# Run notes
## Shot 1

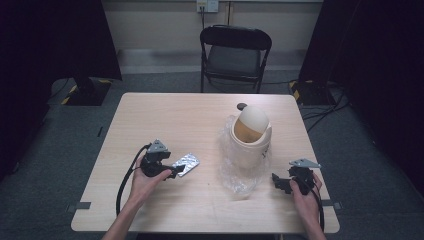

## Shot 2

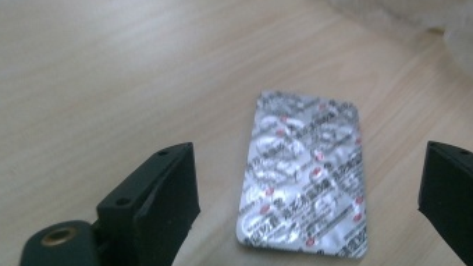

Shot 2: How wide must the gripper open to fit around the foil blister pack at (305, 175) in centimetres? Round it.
6 centimeters

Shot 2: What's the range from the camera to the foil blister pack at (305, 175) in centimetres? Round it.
15 centimeters

